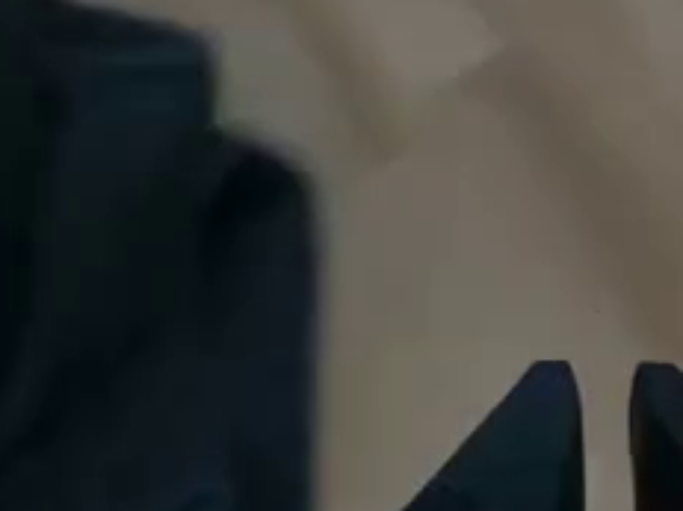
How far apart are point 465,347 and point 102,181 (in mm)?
121

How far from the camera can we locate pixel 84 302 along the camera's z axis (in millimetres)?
301

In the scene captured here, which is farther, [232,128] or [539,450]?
[232,128]

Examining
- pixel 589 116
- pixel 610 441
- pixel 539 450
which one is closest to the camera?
pixel 539 450

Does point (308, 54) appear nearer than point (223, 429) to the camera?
No

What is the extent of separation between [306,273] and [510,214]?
0.224ft

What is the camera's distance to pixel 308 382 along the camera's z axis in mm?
292

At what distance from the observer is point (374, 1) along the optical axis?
38.9 centimetres

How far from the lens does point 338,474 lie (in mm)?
270

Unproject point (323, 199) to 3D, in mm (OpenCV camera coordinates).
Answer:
(-5, -19, 334)

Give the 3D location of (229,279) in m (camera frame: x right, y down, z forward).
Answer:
(-0.035, 0.008, 0.324)

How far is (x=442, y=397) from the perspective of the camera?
272 millimetres

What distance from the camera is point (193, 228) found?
1.067ft

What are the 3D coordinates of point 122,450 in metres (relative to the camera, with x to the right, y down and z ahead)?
(-0.061, 0.056, 0.293)

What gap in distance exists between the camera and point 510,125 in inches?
12.73

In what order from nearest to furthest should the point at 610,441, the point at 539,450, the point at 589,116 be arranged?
the point at 539,450, the point at 610,441, the point at 589,116

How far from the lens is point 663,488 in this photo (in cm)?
9.0

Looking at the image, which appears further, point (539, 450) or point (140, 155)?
point (140, 155)

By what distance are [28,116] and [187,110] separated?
2.15 inches

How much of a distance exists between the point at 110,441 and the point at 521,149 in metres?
0.155

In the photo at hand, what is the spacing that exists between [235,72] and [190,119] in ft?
0.218

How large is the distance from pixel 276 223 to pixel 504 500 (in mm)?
265

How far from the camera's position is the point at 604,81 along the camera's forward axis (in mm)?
319
